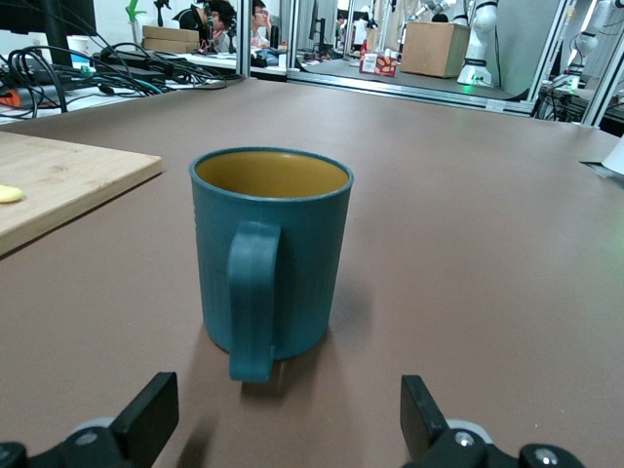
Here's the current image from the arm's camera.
How far sideways must you move the gripper to be aligned with the cup @ (271, 205)? Answer: Left 0.008 metres
With respect to the gripper, is the cutting board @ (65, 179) located on the left or on the right? Answer: Left
The handle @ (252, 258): how do the jaws need to move on all three axes to get there? Answer: Left 0.014 metres, up 0.056 metres, back 0.016 metres
Is the cutting board beyond where the jaws end up after a 0.3 metres advance along their pointing direction? Answer: No
